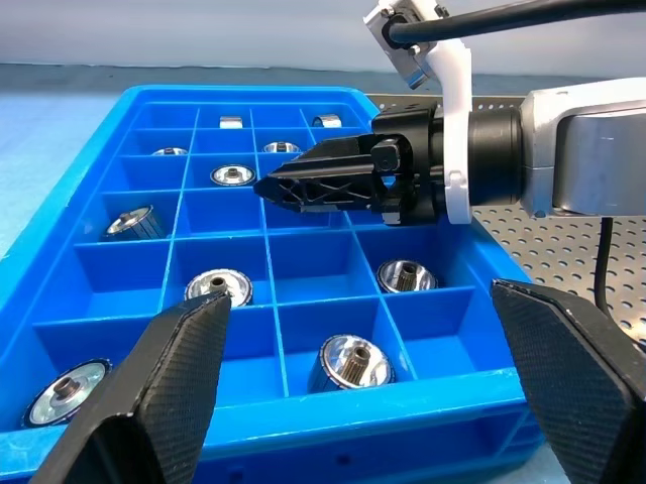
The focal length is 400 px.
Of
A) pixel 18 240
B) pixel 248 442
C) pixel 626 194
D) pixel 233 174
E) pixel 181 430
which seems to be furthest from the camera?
pixel 233 174

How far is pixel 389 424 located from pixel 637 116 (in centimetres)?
14.3

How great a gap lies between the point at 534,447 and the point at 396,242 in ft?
0.423

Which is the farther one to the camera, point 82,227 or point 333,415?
point 82,227

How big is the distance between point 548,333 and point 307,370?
141 mm

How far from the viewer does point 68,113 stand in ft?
1.606

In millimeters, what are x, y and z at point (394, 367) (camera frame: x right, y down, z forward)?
(35, 57, 184)

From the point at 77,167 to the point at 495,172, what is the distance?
24.1 centimetres

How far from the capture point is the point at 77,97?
540mm

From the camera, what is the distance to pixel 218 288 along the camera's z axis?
216 millimetres

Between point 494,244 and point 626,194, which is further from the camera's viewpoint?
point 494,244

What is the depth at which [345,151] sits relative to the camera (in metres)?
0.222

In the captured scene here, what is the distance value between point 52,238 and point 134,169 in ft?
0.418

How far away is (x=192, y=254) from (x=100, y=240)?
0.199 feet

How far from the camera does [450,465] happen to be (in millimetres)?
166

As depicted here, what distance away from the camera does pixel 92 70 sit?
0.645m

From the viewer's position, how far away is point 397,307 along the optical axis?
0.675ft

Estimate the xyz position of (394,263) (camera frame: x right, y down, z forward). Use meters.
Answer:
(0.045, 0.010, 0.238)

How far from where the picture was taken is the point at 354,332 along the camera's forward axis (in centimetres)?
20.8

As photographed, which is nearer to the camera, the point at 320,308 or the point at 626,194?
the point at 626,194

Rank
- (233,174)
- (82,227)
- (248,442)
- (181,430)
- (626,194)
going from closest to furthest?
(181,430) < (248,442) < (626,194) < (82,227) < (233,174)

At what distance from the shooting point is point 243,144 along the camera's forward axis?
37.0 centimetres

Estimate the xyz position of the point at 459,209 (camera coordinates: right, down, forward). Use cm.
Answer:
(6.7, -1.8, 19.0)
